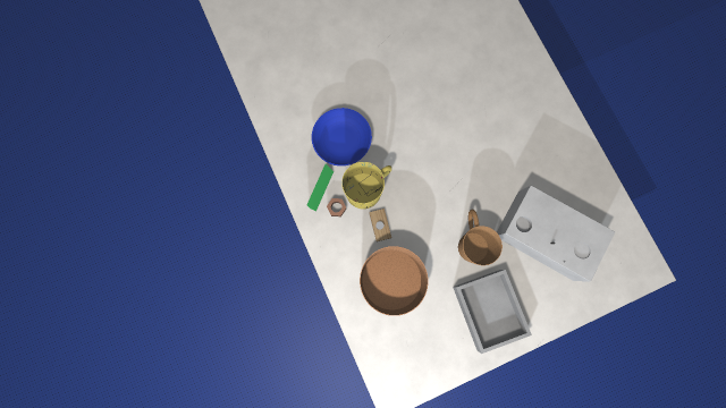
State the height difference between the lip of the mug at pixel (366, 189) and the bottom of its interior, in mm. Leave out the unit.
91

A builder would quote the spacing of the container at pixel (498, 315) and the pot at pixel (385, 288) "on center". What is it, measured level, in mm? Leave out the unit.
222

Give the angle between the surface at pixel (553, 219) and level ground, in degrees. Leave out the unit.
0

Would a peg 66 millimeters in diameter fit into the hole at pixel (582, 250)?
no

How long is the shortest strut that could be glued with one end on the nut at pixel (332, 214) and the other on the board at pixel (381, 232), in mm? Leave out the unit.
52

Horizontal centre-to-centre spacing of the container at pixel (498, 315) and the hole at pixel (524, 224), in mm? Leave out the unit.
190

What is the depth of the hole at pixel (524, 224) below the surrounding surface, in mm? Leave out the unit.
16

